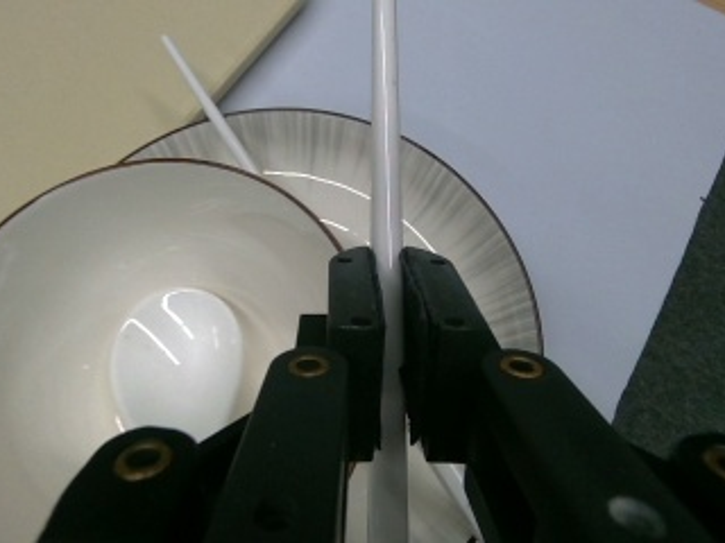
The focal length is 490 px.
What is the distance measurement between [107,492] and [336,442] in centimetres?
2.8

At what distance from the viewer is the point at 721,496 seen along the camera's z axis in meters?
0.06

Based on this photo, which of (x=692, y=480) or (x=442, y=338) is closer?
(x=692, y=480)

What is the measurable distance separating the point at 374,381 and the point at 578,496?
0.136ft

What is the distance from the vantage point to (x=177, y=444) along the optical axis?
6.4cm

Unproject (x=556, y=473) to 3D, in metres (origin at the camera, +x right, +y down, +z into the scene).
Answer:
(0.022, 0.024, 0.058)

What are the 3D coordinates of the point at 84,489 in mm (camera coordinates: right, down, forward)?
(-33, 26, 56)

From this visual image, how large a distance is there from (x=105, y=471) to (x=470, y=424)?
5.7 cm

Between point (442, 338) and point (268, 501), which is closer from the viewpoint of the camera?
point (268, 501)

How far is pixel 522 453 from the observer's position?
65 mm

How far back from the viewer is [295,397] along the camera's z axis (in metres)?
0.07

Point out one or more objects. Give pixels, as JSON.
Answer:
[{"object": "bowl", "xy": [69, 295]}]

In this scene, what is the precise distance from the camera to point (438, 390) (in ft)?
0.29

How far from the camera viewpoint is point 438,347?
8.6 cm

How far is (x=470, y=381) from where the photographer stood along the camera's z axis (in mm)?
86

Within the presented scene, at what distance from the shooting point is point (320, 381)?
2.97 inches
